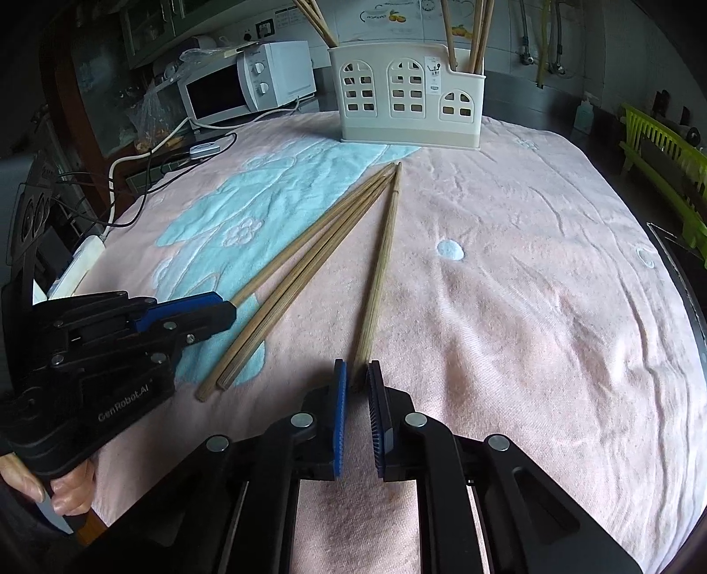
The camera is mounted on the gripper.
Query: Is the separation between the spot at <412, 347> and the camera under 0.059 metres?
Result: nope
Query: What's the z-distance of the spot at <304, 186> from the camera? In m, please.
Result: 0.258
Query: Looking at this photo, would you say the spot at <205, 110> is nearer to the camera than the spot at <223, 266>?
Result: nope
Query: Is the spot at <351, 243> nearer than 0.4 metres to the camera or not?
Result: yep
